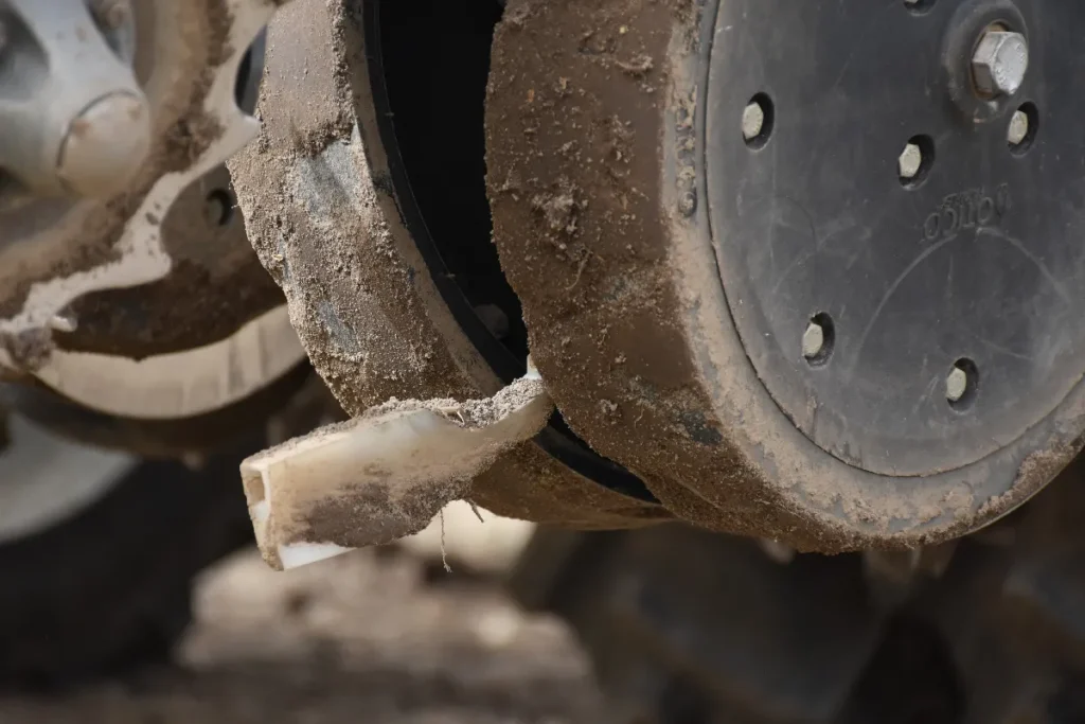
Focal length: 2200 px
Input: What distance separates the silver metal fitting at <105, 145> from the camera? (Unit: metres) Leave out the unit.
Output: 0.857
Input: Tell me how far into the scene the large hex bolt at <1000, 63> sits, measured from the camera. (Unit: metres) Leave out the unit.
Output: 0.931
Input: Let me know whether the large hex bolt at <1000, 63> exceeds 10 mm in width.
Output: Yes.
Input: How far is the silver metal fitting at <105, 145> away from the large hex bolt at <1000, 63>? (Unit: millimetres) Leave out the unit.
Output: 375
